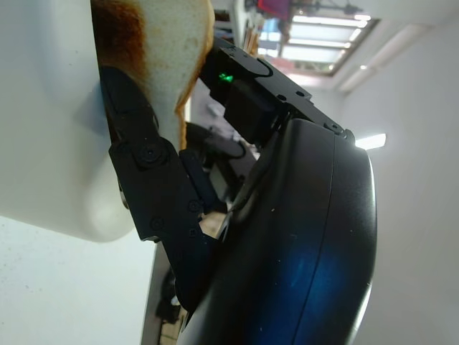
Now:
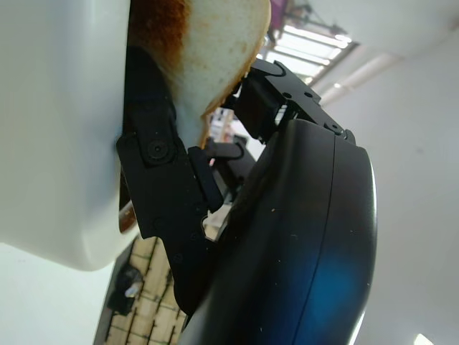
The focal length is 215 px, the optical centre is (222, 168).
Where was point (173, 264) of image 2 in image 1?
on the gripper
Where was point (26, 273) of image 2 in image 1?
[66, 274]
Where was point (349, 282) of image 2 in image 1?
on the gripper
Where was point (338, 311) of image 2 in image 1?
on the gripper
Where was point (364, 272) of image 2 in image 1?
on the gripper
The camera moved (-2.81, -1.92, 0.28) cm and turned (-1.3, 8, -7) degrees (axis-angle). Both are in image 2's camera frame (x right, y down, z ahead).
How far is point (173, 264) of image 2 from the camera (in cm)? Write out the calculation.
Same point in image 1: it moves with the camera, so can't triangulate
Estimated depth ≈ 7.1 cm
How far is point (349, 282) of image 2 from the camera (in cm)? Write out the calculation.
Same point in image 1: it moves with the camera, so can't triangulate
Estimated depth ≈ 5.6 cm
